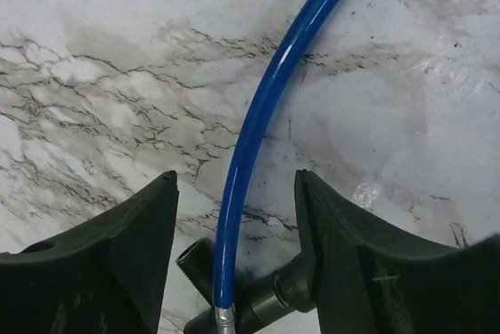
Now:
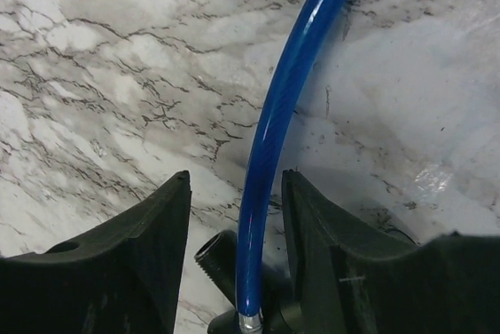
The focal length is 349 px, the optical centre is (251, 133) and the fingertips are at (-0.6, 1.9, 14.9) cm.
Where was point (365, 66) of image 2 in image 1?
[318, 102]
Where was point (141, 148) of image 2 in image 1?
[130, 167]
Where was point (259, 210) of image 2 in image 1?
[236, 215]
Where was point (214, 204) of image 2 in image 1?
[193, 215]
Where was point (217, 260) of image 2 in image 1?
[196, 263]
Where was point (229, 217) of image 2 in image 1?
[206, 226]
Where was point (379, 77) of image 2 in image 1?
[328, 111]
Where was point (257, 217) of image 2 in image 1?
[234, 222]
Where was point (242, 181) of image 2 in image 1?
[220, 194]
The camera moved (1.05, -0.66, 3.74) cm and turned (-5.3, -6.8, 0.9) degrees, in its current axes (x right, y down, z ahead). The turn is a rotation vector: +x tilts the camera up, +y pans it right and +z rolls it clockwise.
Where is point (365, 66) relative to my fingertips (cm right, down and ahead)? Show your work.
Same point in image 1: (318, 102)
Lens distortion: small
Corrected for the turn = (318, 102) rotated by (5.3, 6.8, -0.9) degrees = (363, 66)
Parallax in x = 363 - 365 = -2 px, too small to triangulate
Depth by eye ~ 13.1 cm
Right of the camera = (x - centre x) * depth / focal length = (365 - 251) * 13.1 / 349 = 4.3 cm
Down from the camera = (y - centre y) * depth / focal length = (66 - 133) * 13.1 / 349 = -2.5 cm
Offset = (right, down, depth) - fingertips = (4.3, -2.5, 13.1) - (-0.6, 1.9, 14.9) = (4.9, -4.4, -1.8) cm
Between the fingers? no
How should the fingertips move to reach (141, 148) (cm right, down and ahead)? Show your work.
Same point in image 1: (130, 167)
Lens distortion: small
Corrected for the turn = (130, 167) rotated by (5.3, 6.8, -0.9) degrees = (176, 135)
Parallax in x = 176 - 141 = 35 px
Pixels from centre = 176 - 251 = -75 px
Depth = (focal length * move right - pixels from centre * move ahead) / parallax = (349 * 1.05 - (-75) * 3.74) / 35 = (366.45 - (-280.5)) / 35 = 646.95 / 35 = 18.5 cm
Right of the camera = (x - centre x) * depth / focal length = (141 - 251) * 18.5 / 349 = -5.8 cm
Down from the camera = (y - centre y) * depth / focal length = (148 - 133) * 18.5 / 349 = 0.8 cm
Offset = (right, down, depth) - fingertips = (-5.8, 0.8, 18.5) - (-0.6, 1.9, 14.9) = (-5.2, -1.1, 3.6) cm
Between the fingers? no
